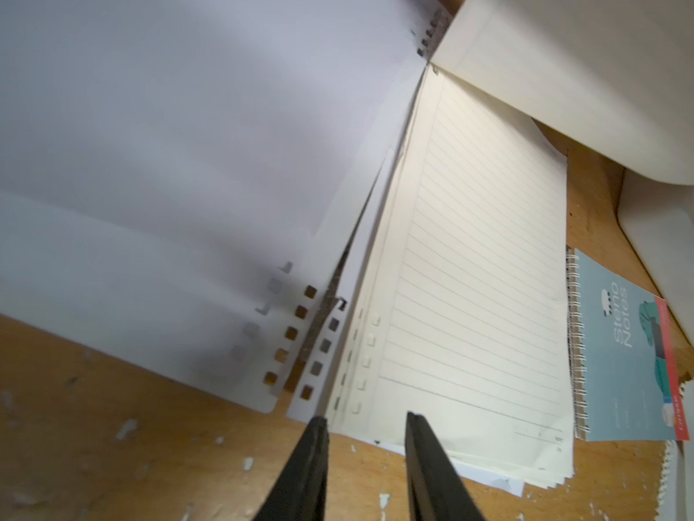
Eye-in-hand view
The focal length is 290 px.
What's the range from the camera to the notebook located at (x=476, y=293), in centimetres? 19.5 centimetres, roughly.
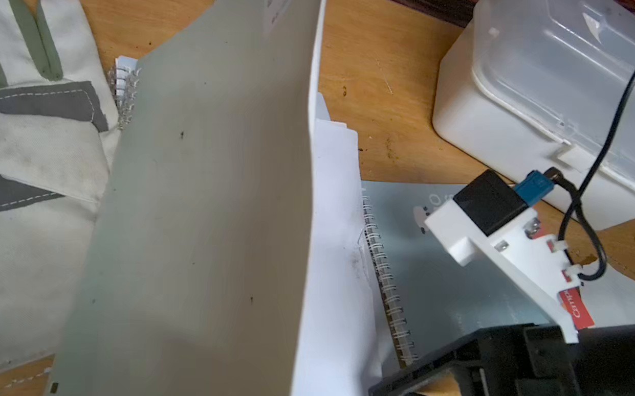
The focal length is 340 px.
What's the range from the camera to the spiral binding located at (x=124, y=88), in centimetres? 24.6 centimetres, roughly.
